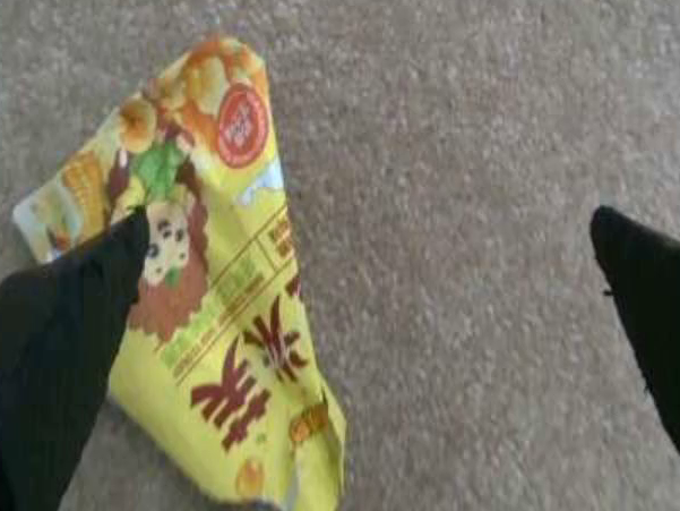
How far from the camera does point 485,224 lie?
196mm

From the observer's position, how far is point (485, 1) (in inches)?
8.63

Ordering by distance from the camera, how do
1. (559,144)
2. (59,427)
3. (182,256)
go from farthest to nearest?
(559,144)
(182,256)
(59,427)

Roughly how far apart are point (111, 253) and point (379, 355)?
0.315 feet

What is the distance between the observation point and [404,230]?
189 mm

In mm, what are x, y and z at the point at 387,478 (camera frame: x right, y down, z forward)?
(15, 52, 171)

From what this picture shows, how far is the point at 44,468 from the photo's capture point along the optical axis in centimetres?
8.2

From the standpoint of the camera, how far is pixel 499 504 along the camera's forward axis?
0.582ft

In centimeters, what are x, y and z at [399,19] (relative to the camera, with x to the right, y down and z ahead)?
(2.3, -6.8, 20.8)

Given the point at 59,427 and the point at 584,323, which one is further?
the point at 584,323

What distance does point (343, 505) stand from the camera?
16.7 cm

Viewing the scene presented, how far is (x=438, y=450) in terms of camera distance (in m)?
0.176

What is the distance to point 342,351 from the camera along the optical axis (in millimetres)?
177

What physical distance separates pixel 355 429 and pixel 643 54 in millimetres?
171

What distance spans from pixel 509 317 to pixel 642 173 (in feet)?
0.251

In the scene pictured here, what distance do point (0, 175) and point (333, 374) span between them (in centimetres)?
11.3

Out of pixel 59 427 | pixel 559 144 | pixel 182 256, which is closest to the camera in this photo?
pixel 59 427

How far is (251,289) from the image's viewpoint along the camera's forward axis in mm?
152

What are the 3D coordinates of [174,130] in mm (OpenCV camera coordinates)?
(-46, -26, 150)

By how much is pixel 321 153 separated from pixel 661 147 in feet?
0.458

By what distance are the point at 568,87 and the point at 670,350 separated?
5.29 inches

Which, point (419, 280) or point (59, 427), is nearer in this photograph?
point (59, 427)
